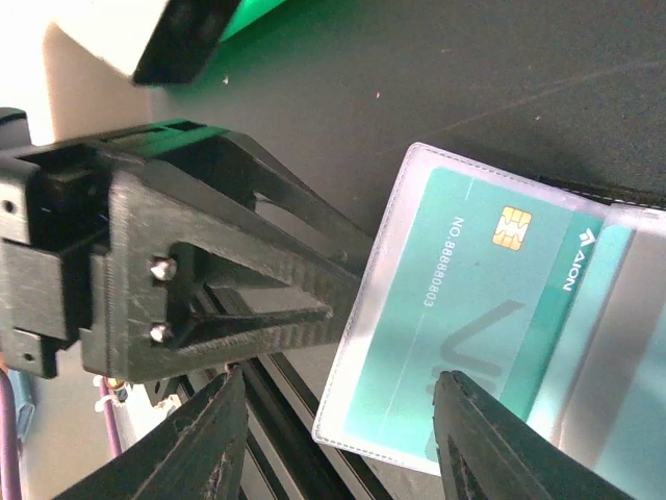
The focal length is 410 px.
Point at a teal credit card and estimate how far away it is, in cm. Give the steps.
Location: (493, 260)
Opposite edges: (388, 293), (552, 352)
Size in the image = sqrt((552 - 388)^2 + (352 - 293)^2) = 174 px
True size ≈ 4.8 cm
Depth = focal length * true size / size in the image = 410 * 4.8 / 174 = 11.3 cm
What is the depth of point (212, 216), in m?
0.104
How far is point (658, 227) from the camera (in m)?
0.105
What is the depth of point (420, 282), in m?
0.110
